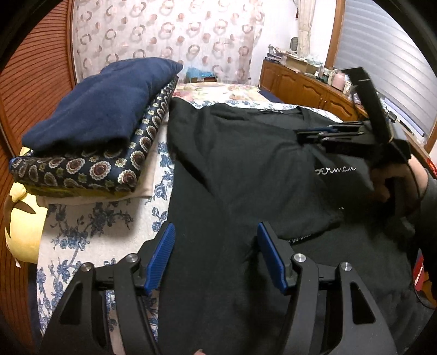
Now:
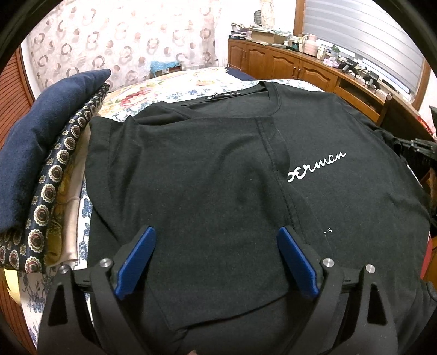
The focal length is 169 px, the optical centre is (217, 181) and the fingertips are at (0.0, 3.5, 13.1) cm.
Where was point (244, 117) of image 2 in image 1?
[287, 129]
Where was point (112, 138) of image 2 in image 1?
[192, 118]
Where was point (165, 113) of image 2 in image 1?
[231, 112]
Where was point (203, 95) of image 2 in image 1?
[255, 107]
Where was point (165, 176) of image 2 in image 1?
[236, 152]
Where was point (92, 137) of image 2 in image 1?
[177, 112]
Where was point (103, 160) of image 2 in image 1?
[187, 130]
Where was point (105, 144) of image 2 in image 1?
[187, 119]
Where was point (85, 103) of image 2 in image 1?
[167, 83]
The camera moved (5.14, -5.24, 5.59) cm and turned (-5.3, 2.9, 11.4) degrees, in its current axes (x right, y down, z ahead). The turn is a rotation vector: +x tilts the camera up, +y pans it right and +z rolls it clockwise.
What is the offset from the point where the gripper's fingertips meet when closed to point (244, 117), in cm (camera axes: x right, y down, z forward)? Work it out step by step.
Match in image 1: (287, 129)
Lens distortion: too large to triangulate
Depth by eye: about 19.4 cm
Right of the camera: about 3.3 cm
Down from the camera: about -7.8 cm
Offset = (right, down, depth) - fingertips = (3.3, -7.8, 19.4) - (0.0, 3.5, 13.1) = (3.3, -11.3, 6.3) cm
Between the fingers? no
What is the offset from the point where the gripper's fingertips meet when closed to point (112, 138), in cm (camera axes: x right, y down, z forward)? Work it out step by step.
Match in image 1: (192, 118)
Lens distortion: too large to triangulate
Depth by eye: about 15.8 cm
Right of the camera: about -11.7 cm
Down from the camera: about -4.7 cm
Offset = (right, down, depth) - fingertips = (-11.7, -4.7, 15.8) - (0.0, 3.5, 13.1) = (-11.7, -8.2, 2.7) cm
Between the fingers? no
